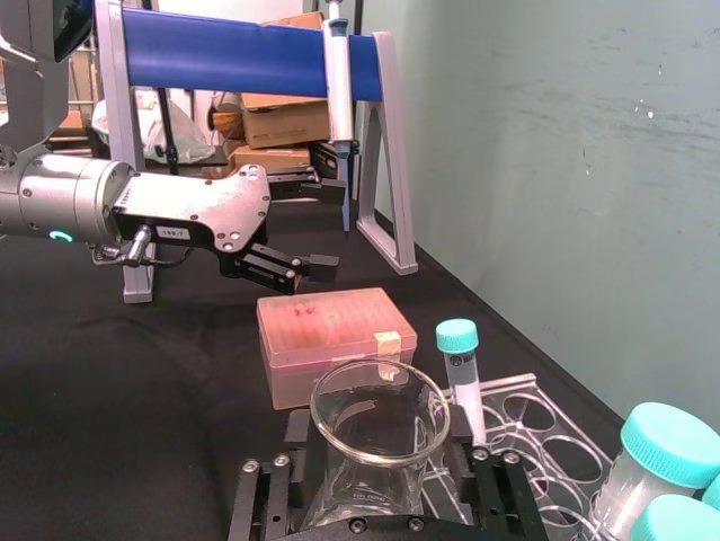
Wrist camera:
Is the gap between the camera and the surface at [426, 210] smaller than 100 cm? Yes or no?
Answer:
no
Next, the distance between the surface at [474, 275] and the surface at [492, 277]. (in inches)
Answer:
3.0 in
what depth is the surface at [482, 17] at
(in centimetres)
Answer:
101.0 cm
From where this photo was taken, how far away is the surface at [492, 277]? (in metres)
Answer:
1.081 m
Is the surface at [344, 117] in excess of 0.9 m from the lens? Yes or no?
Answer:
no
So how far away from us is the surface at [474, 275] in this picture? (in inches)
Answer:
45.3 in
